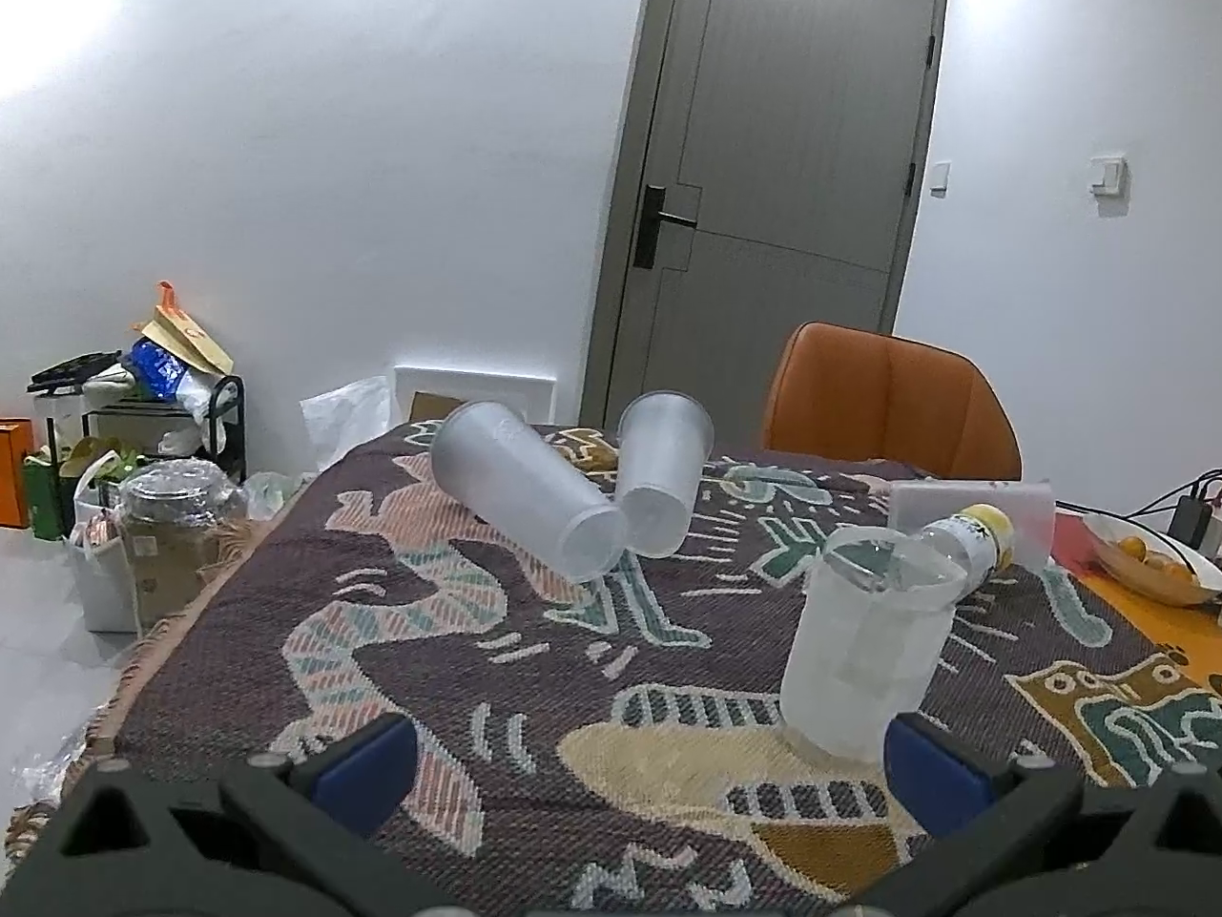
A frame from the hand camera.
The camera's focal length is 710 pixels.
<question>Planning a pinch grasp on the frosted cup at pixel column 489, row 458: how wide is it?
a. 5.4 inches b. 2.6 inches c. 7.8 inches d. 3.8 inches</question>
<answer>b.</answer>
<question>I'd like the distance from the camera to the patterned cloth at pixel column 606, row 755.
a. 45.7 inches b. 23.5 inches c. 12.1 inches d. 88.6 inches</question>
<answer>c.</answer>
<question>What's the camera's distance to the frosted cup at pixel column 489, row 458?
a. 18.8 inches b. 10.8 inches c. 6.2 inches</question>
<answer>a.</answer>
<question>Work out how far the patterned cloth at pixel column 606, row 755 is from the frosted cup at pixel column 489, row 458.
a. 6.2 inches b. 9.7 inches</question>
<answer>b.</answer>
